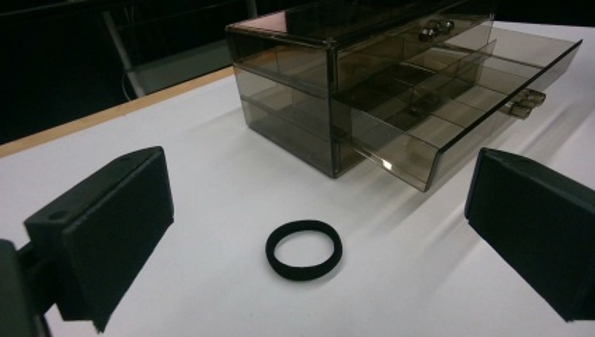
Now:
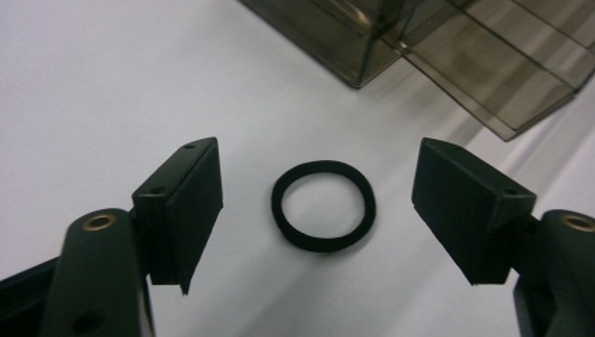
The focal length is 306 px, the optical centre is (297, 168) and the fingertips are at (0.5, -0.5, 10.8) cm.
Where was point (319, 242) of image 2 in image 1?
[297, 270]
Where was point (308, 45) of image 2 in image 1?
[301, 154]
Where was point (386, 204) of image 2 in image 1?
[352, 249]
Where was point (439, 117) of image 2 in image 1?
[396, 192]
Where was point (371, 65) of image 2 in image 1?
[340, 161]
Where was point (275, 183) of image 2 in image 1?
[270, 234]
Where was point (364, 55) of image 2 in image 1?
[331, 153]
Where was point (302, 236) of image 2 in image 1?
[287, 267]
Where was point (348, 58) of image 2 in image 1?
[324, 157]
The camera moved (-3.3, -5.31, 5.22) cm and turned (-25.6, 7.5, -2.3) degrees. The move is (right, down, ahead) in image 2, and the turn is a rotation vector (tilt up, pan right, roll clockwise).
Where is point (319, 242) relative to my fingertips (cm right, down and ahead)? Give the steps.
Match in image 1: (297, 270)
Lens distortion: small
With the camera's turn undone = (297, 270) rotated by (25.6, -7.5, 2.3) degrees = (256, 129)
Shift in y = 129 - 242 = -113 px
Pixels from centre = 129 - 168 = -39 px
Depth = (focal length * move down - pixels from centre * move ahead) / shift = (306 * (-5.31) - (-39) * 5.22) / (-113) = (-1624.86 - (-203.58)) / (-113) = -1421.28 / (-113) = 12.6 cm
Right of the camera = (x - centre x) * depth / focal length = (319 - 297) * 12.6 / 306 = 0.9 cm
Down from the camera = (y - centre y) * depth / focal length = (242 - 168) * 12.6 / 306 = 3.0 cm
Offset = (right, down, depth) - fingertips = (0.9, 3.0, 12.6) - (0.5, -0.5, 10.8) = (0.4, 3.5, 1.8) cm
Is that point where the fingertips would close? no
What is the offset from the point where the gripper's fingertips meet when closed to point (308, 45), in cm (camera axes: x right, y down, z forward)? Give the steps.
Match in image 1: (301, 154)
Lens distortion: small
With the camera's turn undone = (301, 154) rotated by (25.6, -7.5, 2.3) degrees = (262, 2)
Shift in x = 262 - 308 = -46 px
Pixels from centre = 262 - 297 = -35 px
Depth = (focal length * move right - pixels from centre * move ahead) / shift = (306 * (-3.3) - (-35) * 5.22) / (-46) = (-1009.8 - (-182.7)) / (-46) = -827.1 / (-46) = 18.0 cm
Right of the camera = (x - centre x) * depth / focal length = (308 - 297) * 18.0 / 306 = 0.6 cm
Down from the camera = (y - centre y) * depth / focal length = (45 - 168) * 18.0 / 306 = -7.2 cm
Offset = (right, down, depth) - fingertips = (0.6, -7.2, 18.0) - (0.5, -0.5, 10.8) = (0.1, -6.7, 7.2) cm
Is that point where the fingertips would close? no
